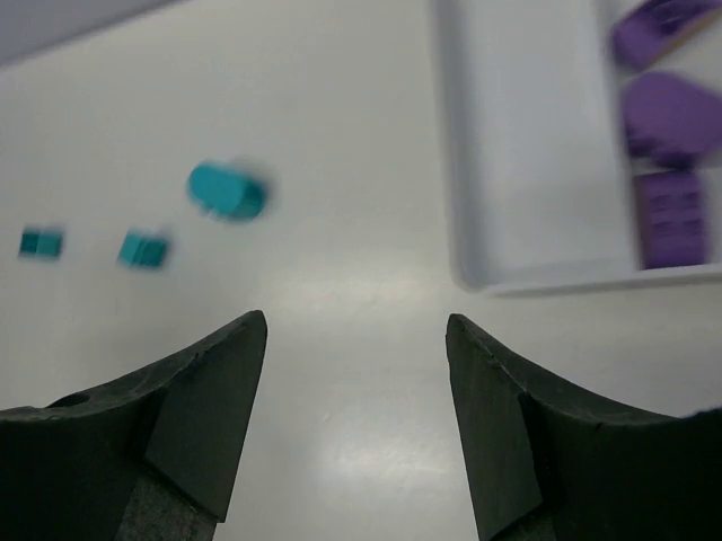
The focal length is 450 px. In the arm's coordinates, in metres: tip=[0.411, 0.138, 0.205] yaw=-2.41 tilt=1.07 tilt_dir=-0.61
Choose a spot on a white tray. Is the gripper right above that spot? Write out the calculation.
White tray: pixel (519, 147)
Spot straight below the gripper: (466, 329)
Offset right in the image ≈ 0.044 m
Offset up in the image ≈ 0.130 m
Image right, in the arm's axes = (cos(yaw), sin(yaw)) = (cos(-2.41), sin(-2.41)) = (-0.744, -0.668)
Image up, in the arm's axes = (-sin(yaw), cos(yaw)) = (0.668, -0.744)
Move = offset right * image right + offset up * image up = 0.044 * (-0.744, -0.668) + 0.130 * (0.668, -0.744) = (0.054, -0.126) m
New position = tip + move = (0.411, 0.138) + (0.054, -0.126) = (0.465, 0.012) m
Distance to move = sqrt(0.054^2 + (-0.126)^2) = 0.137 m
Lined up (within 0.02 m)? 0.137 >= 0.02, so no
